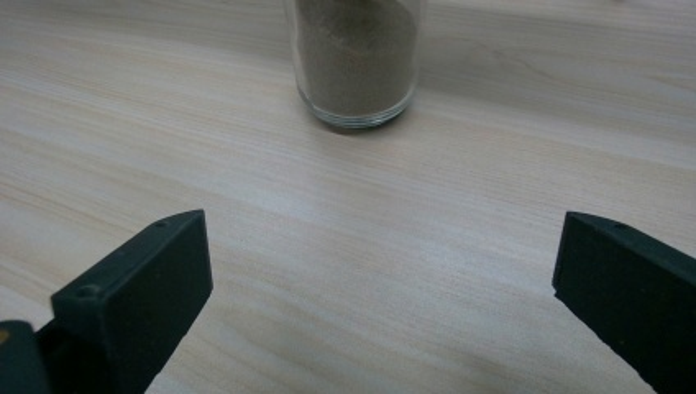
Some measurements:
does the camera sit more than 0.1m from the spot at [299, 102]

Yes.

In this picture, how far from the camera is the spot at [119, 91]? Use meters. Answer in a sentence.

The camera sees the spot at [119, 91] at a depth of 0.194m.

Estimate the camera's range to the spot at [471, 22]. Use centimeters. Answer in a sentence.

The range from the camera to the spot at [471, 22] is 22.2cm.

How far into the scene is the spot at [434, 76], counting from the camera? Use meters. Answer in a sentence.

The spot at [434, 76] lies at roughly 0.189m from the camera.

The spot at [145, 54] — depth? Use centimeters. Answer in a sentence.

The spot at [145, 54] has a depth from the camera of 21.6cm.

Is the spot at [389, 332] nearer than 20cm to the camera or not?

Yes.

